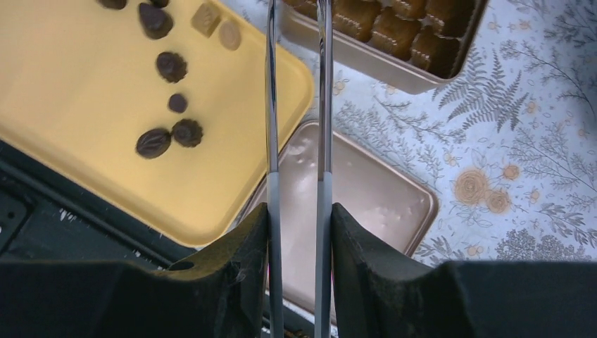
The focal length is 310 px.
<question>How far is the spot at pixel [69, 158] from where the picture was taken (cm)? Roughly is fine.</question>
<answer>29 centimeters, roughly.</answer>
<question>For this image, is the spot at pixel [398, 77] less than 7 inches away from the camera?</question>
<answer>No</answer>
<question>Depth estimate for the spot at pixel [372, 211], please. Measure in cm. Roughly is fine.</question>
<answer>The camera is 34 centimeters from the spot at pixel [372, 211].</answer>
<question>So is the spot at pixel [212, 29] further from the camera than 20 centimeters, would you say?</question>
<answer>Yes</answer>
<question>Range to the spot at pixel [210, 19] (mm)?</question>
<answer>Its depth is about 292 millimeters.</answer>
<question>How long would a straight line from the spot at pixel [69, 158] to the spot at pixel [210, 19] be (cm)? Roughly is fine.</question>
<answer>Best guess: 19 centimeters.</answer>
